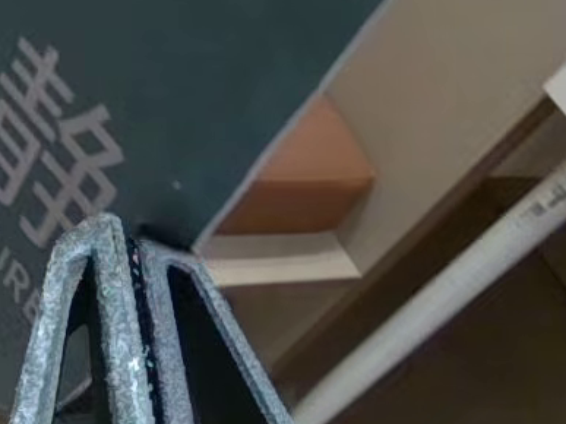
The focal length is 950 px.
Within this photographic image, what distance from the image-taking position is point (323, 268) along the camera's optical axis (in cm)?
101.8

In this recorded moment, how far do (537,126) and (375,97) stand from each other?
0.17 m

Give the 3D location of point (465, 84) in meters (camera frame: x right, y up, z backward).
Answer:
(0.160, 0.116, -0.964)

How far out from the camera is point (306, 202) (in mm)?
978

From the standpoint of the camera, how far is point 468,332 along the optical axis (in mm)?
1901

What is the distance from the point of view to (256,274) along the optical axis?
0.95 meters

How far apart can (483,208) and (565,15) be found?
0.22 meters

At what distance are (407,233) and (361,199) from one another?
0.06 meters

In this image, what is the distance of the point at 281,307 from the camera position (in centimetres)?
112.0

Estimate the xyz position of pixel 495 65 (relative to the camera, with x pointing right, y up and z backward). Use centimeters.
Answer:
(18.1, 13.0, -94.3)

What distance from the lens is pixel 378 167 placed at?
3.385 feet

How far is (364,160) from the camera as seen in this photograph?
1.04 m

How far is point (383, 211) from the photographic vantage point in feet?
3.37

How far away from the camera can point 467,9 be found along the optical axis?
96.1 centimetres

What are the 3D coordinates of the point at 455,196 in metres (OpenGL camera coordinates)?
(0.156, 0.012, -0.980)
